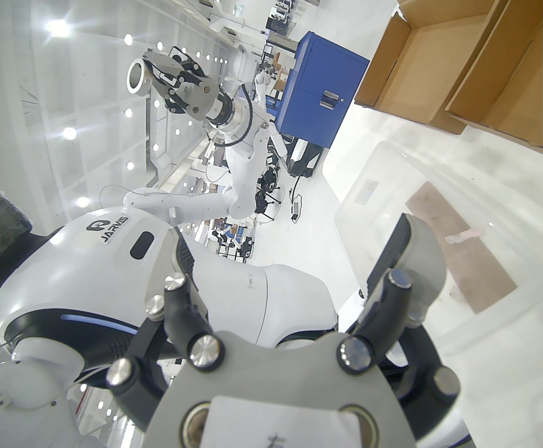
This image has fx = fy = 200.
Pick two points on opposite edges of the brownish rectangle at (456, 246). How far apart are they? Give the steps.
Physical size ≈ 20.6 cm
Opposite edges: (416, 193), (497, 301)
Size in the image = √((497 - 416)² + (301 - 193)²) = 135 px
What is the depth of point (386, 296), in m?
0.072
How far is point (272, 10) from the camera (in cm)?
470.4
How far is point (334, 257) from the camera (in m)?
1.867
